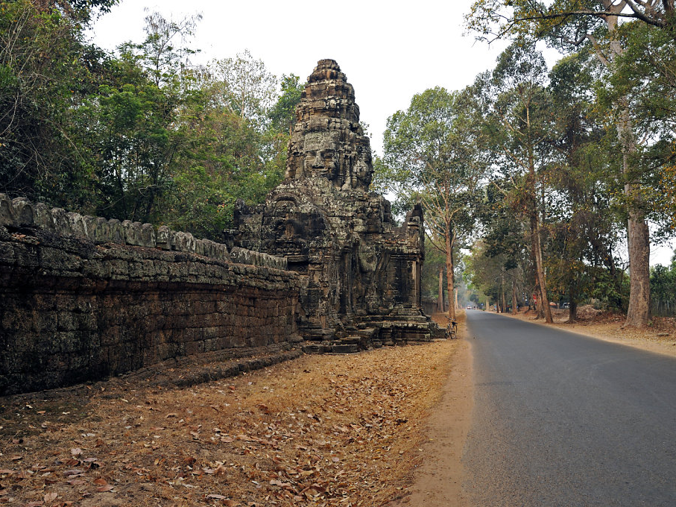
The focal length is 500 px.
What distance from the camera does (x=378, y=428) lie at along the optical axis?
271 inches

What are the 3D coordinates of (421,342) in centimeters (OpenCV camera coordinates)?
(306, 326, 1829)

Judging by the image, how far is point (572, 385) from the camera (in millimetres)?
8132

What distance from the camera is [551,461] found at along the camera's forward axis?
4523mm

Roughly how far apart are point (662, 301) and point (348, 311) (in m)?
20.0

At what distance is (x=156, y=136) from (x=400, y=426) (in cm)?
1330

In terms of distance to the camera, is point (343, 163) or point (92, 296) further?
point (343, 163)

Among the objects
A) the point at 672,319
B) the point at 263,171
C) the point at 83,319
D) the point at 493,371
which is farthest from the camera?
the point at 263,171

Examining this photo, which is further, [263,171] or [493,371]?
[263,171]

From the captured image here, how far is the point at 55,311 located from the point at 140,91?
552 inches

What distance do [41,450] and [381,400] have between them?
5.68 m

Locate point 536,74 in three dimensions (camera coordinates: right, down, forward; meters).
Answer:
(12.78, -11.56, 32.24)

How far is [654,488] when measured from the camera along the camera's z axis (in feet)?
12.4

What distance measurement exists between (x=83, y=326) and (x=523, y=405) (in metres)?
5.71

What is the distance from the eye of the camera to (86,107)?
15291mm

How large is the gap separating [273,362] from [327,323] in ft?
15.7

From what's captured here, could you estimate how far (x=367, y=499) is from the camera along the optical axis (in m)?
4.27

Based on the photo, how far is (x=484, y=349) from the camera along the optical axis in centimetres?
1526

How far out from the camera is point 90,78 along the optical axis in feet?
53.9

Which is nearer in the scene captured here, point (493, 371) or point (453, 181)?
point (493, 371)

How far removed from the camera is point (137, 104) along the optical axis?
1549 cm

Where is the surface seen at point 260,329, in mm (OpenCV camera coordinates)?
(-1707, 1682, 10986)

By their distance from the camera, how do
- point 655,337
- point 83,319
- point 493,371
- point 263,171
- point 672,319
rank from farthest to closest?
1. point 263,171
2. point 672,319
3. point 655,337
4. point 493,371
5. point 83,319
